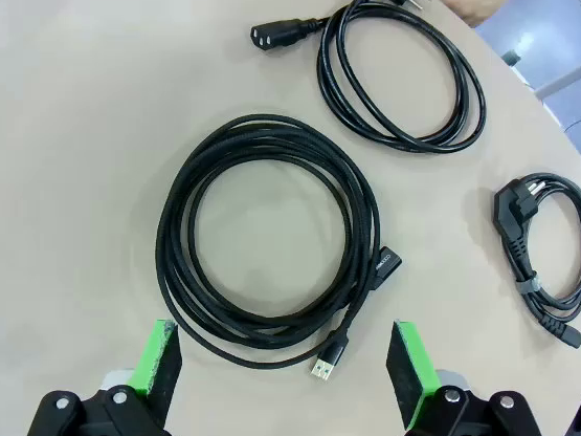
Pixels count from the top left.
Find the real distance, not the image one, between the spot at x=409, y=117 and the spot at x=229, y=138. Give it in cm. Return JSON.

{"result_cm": 14.6}

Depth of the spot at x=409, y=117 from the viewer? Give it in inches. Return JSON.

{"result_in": 11.3}

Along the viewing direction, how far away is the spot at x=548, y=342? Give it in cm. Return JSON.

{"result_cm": 29.4}

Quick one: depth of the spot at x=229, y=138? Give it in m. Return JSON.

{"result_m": 0.244}

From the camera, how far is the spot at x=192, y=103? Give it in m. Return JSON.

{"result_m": 0.255}

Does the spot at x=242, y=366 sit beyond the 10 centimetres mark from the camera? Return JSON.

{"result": true}

